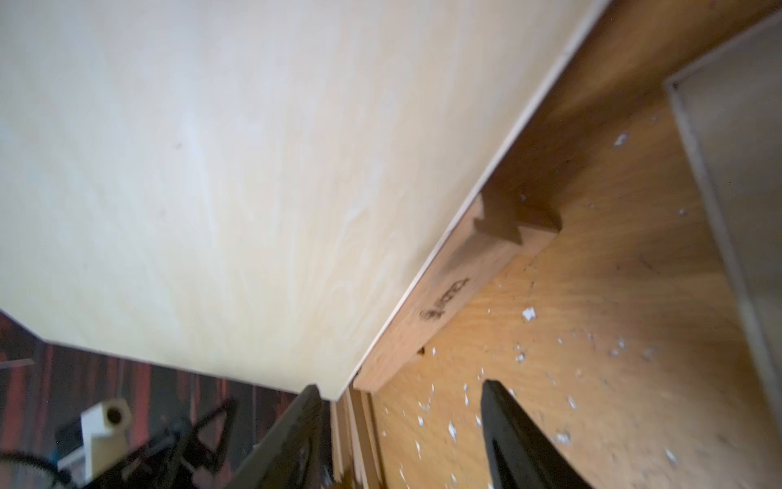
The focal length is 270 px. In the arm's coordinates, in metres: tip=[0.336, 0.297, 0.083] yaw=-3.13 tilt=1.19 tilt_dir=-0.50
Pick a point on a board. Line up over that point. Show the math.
Board: at (212, 170)
Where the gripper would land: (555, 363)
Offset right in the image ~ -0.027 m
Offset up in the image ~ 0.074 m
Image right, in the arm's axes = (cos(yaw), sin(yaw)) = (cos(-3.13), sin(-3.13)) = (-1.000, -0.012)
Image up, in the arm's axes = (-sin(yaw), cos(yaw)) = (0.012, -1.000)
Move = offset right * image right + offset up * image up = -0.027 * (-1.000, -0.012) + 0.074 * (0.012, -1.000) = (0.028, -0.074) m
Target = tip + move = (0.336, 0.297) + (0.028, -0.074) = (0.364, 0.223) m
Length of the move = sqrt(0.028**2 + (-0.074)**2) = 0.079 m
Lined up already (within 0.02 m)? 0.079 >= 0.02, so no
